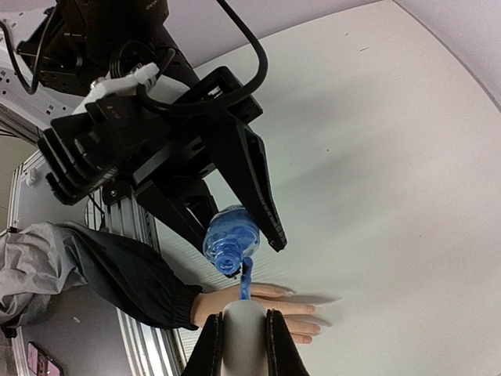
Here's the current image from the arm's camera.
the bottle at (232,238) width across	33 mm
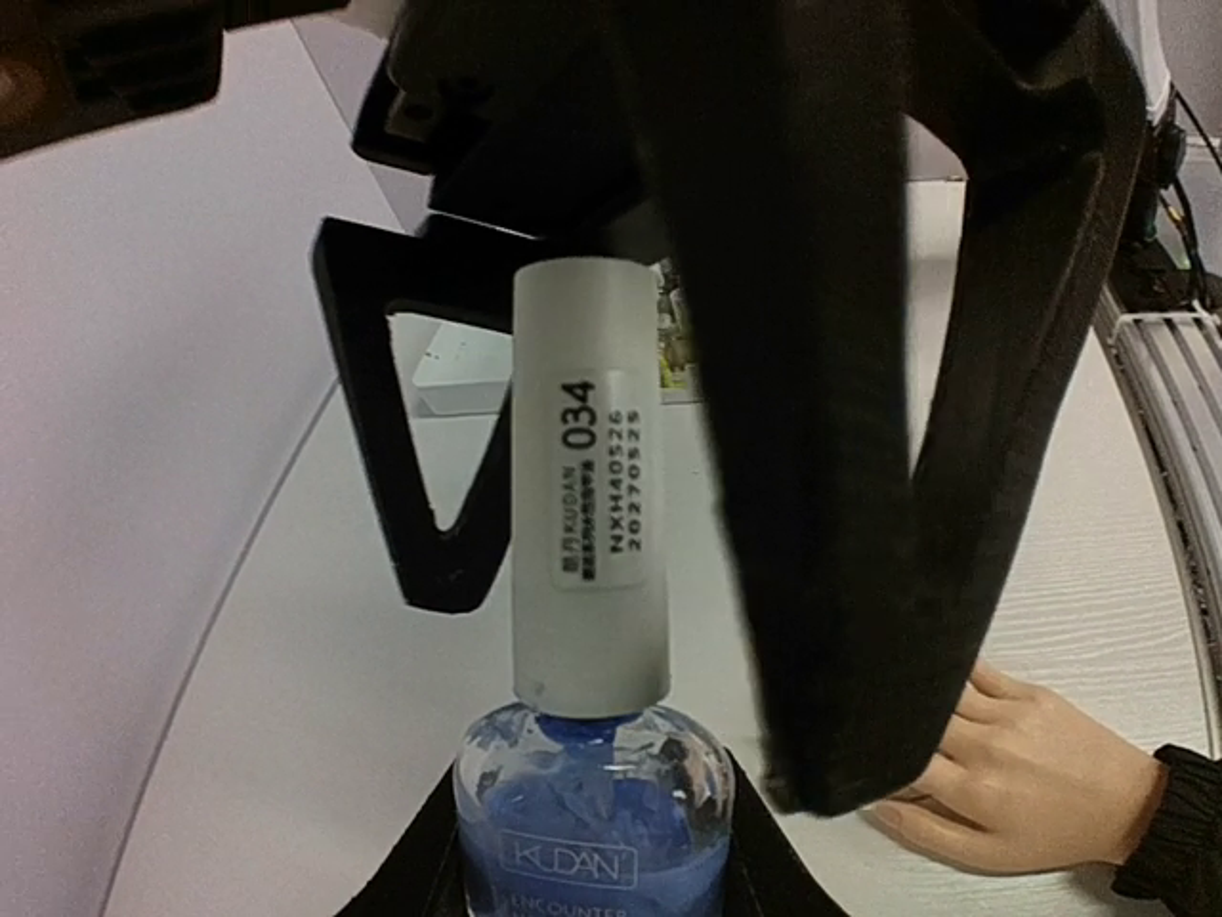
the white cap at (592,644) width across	15 mm
